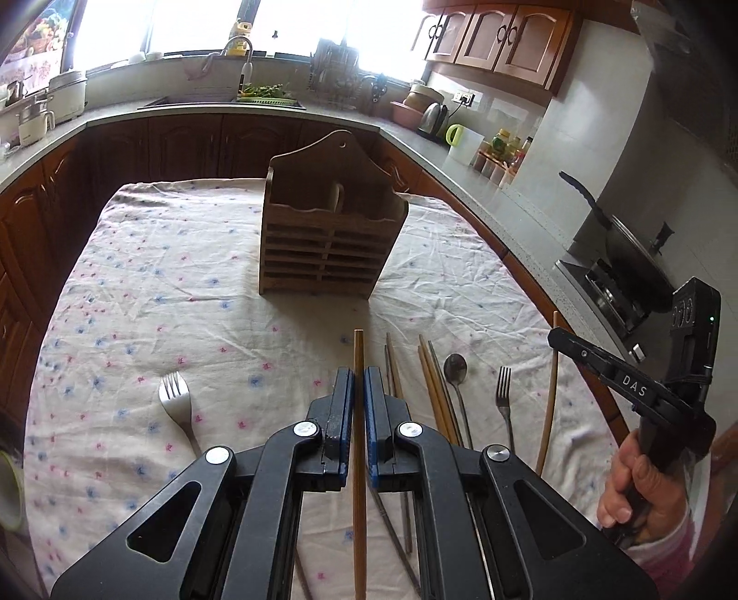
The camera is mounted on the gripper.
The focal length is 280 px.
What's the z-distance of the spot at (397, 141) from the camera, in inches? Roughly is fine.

41 inches

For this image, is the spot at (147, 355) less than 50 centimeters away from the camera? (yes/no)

Yes

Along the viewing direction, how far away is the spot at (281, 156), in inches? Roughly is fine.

11 inches

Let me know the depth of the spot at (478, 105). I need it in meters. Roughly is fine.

1.22 meters

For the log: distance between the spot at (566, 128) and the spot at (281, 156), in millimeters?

953 millimeters

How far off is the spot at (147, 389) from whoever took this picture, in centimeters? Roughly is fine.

20 centimeters

